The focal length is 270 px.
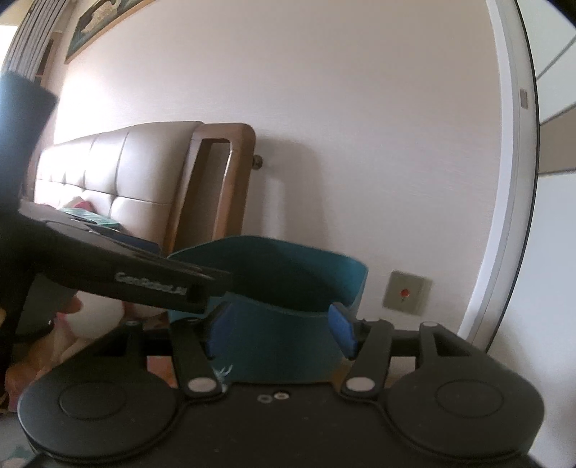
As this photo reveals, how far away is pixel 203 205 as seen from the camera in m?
0.591

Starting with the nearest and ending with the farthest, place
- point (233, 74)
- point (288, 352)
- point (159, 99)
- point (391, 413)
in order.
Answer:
point (391, 413) → point (288, 352) → point (233, 74) → point (159, 99)

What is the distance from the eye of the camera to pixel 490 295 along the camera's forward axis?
381 millimetres

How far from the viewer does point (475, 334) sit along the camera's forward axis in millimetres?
405

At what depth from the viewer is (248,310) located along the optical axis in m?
0.221

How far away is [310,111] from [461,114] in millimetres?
314

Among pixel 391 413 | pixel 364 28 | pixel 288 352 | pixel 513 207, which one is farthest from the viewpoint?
pixel 364 28

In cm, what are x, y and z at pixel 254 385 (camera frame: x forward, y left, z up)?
(5.8, 0.8, -3.3)

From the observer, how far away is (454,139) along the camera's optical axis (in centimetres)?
40.6

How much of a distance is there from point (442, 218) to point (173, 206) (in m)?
0.584

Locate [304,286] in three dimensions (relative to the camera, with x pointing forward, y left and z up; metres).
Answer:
(0.439, -0.026, -0.065)

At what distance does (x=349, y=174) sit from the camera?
1.664ft

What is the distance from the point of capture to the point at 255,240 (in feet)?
1.454

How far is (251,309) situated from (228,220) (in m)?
0.336

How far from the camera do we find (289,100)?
1.711 ft

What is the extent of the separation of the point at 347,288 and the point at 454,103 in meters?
0.413

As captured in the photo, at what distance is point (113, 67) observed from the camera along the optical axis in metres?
0.753

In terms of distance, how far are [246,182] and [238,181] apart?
17 mm

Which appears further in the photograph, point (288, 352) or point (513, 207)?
point (513, 207)

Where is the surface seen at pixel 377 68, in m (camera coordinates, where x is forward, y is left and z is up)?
(0.431, -0.181, 0.364)

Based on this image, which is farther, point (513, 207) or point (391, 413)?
point (513, 207)

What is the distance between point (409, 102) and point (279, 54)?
0.315 meters

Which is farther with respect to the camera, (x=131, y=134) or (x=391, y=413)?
(x=131, y=134)
